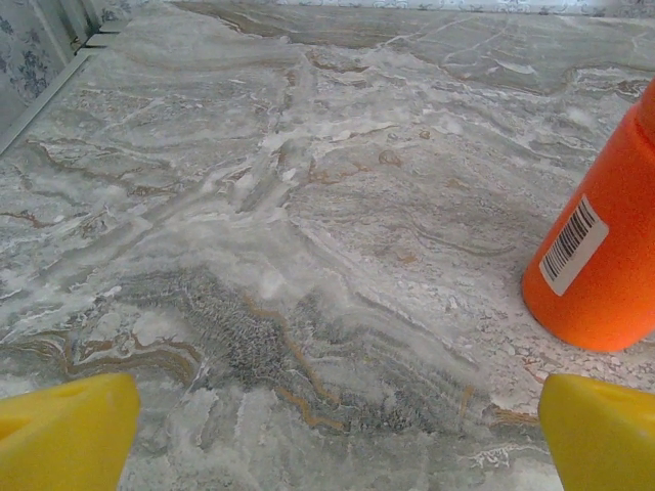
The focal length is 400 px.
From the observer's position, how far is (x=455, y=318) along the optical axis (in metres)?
0.18

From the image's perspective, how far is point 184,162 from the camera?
242 mm

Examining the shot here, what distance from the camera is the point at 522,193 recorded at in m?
0.22

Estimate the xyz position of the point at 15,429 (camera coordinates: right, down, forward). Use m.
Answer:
(-0.052, 0.030, 0.066)

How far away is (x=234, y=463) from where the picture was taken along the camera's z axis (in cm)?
14.0

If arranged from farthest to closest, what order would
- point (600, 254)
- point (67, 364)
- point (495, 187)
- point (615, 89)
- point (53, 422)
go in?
point (615, 89) > point (495, 187) > point (67, 364) > point (600, 254) > point (53, 422)

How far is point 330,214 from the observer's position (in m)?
0.21

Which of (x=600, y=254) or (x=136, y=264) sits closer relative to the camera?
(x=600, y=254)

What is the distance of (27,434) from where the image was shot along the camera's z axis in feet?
0.21

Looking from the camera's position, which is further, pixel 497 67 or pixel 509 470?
pixel 497 67

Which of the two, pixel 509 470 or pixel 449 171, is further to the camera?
pixel 449 171

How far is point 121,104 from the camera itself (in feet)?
0.92

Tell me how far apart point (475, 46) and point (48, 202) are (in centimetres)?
33.2

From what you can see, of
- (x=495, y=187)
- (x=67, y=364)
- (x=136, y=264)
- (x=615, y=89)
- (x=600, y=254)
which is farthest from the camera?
(x=615, y=89)

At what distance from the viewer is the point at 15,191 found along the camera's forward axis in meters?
0.23

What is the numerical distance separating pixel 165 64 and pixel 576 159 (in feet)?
1.00

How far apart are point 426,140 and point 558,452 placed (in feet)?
0.67

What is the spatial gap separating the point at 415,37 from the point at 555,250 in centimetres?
26.4

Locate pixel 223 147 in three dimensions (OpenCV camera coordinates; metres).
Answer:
(-0.068, -0.061, 0.250)

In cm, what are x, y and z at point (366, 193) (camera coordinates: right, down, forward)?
(1.9, -2.9, 22.4)

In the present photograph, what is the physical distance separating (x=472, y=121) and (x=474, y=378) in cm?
17.8

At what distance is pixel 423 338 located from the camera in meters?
0.17

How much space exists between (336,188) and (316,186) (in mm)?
11
